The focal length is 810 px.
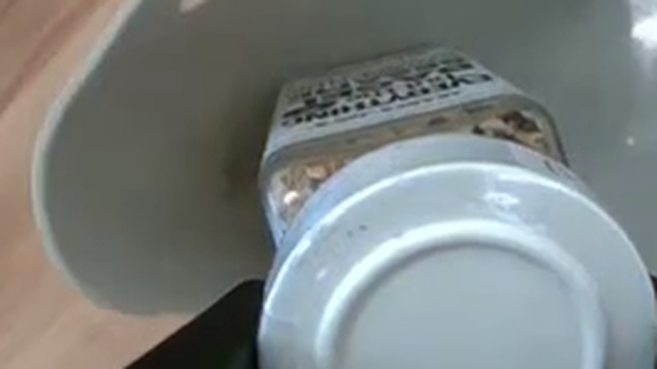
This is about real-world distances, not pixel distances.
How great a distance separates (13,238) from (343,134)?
11.7cm

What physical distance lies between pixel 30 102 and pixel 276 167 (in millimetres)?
99

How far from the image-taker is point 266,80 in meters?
0.18

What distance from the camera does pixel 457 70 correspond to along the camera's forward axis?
0.434ft

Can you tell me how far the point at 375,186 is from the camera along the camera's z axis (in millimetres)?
83

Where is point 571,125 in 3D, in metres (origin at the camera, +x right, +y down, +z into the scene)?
(0.056, -0.014, 0.182)

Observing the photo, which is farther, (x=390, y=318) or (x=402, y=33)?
(x=402, y=33)

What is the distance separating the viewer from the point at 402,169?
0.276 feet

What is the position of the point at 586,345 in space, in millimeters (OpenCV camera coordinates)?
(27, 17, 82)

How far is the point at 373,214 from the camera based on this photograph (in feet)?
0.27

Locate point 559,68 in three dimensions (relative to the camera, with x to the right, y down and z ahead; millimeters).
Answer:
(52, -26, 179)

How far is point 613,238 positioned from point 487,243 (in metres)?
0.01

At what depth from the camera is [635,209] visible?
0.19 m

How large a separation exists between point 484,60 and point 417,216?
10.6 centimetres

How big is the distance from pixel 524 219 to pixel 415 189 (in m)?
0.01

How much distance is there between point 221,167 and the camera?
0.607ft

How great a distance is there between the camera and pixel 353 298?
0.265 ft

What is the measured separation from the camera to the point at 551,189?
0.268ft

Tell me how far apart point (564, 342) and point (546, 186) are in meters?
0.02
